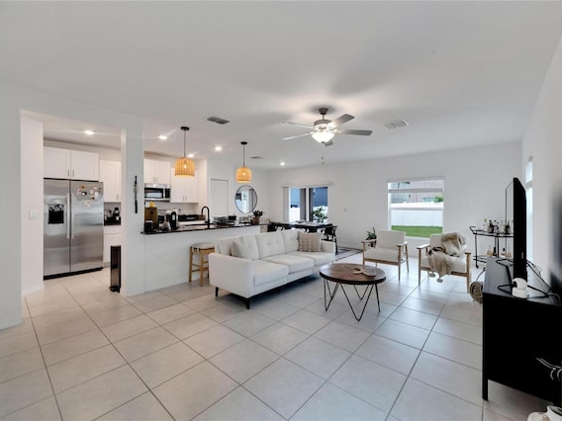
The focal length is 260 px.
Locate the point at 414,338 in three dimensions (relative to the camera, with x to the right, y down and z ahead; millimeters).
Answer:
(1333, 1280, 2580)

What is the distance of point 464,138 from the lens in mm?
4943

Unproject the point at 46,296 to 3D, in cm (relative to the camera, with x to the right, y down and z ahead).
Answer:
(-335, 124, 381)

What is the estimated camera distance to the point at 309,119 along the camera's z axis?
153 inches

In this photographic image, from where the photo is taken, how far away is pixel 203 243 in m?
4.68

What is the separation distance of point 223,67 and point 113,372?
2805 millimetres

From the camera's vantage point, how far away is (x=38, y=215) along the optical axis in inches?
161

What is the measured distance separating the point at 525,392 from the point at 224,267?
3.10m

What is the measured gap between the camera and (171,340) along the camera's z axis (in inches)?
102

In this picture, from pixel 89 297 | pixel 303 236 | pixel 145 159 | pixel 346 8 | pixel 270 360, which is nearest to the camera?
pixel 346 8

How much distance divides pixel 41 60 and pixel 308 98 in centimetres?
263

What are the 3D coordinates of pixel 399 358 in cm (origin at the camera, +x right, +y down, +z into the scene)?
(104, 129, 226)

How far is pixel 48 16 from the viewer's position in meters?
1.90

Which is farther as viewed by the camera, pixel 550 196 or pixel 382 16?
pixel 550 196

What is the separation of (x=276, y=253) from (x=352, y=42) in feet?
10.7

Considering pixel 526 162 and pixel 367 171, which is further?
pixel 367 171

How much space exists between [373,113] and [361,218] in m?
4.33

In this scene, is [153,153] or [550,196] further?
[153,153]

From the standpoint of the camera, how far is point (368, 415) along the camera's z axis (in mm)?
1653

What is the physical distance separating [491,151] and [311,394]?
6119 mm

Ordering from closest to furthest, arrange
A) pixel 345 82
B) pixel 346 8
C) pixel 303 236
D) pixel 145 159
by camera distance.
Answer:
1. pixel 346 8
2. pixel 345 82
3. pixel 303 236
4. pixel 145 159

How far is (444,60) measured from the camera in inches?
91.7

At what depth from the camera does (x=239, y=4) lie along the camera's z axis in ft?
5.68
